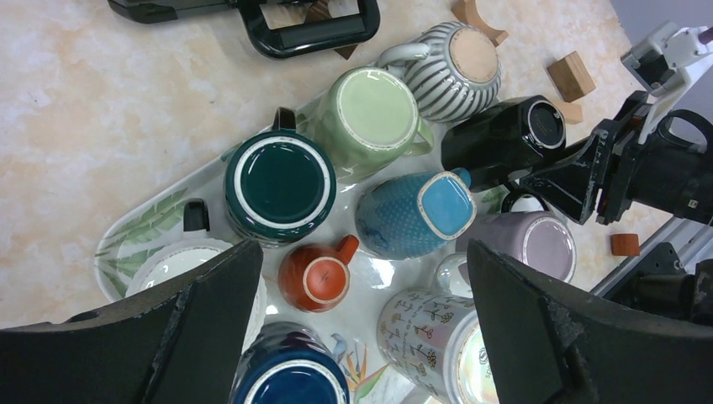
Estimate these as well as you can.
How far ahead, along the approach direction, is the leaf-print tray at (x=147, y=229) from the gripper fingers?
~3.9 inches.
I need the distance from the fingertips to the dark teal mug at (x=281, y=180).
~5.3 inches.
Teleop check — nudging the hand 2 inches forward, would it still be short of the blue mug at (x=417, y=209)?
Yes.
Lateral offset, tool tip to the leaf-print tray?
7.2 inches to the left.
What lateral offset do the fingertips have to make up to be aligned with the blue mug at (x=417, y=209)?
1.7 inches to the right.
